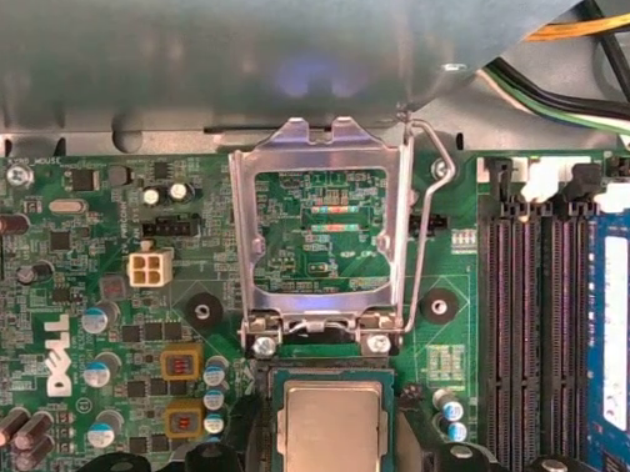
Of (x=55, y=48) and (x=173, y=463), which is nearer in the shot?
(x=55, y=48)

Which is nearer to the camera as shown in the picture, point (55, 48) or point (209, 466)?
point (55, 48)

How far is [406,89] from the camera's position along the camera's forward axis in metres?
0.11

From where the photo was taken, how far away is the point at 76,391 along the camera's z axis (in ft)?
0.51

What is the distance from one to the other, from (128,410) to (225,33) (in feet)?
0.43

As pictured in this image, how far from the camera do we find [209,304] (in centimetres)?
15.6

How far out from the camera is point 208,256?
0.16 metres

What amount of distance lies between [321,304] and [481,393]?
0.06 m

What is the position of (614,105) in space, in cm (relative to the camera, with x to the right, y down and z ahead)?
(9.4, -4.1, 15.7)

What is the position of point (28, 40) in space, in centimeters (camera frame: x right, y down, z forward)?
(-4.1, -2.8, 6.7)

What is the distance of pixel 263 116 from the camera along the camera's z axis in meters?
0.14

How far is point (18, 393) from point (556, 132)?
0.643ft

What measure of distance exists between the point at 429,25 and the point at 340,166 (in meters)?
0.07

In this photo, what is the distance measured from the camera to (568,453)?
0.527ft

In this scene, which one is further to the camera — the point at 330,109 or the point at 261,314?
the point at 261,314

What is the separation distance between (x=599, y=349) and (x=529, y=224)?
1.68 inches

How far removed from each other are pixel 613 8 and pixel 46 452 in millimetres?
238

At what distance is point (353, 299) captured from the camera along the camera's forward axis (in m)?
0.15

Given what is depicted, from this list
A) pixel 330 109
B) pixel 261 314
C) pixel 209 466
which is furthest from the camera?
pixel 261 314

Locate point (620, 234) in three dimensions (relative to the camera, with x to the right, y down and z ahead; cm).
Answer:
(8.6, -0.1, 14.2)

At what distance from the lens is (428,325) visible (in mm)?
161

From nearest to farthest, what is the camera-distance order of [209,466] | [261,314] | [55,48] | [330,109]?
1. [55,48]
2. [209,466]
3. [330,109]
4. [261,314]

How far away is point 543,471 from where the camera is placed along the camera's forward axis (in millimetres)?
105
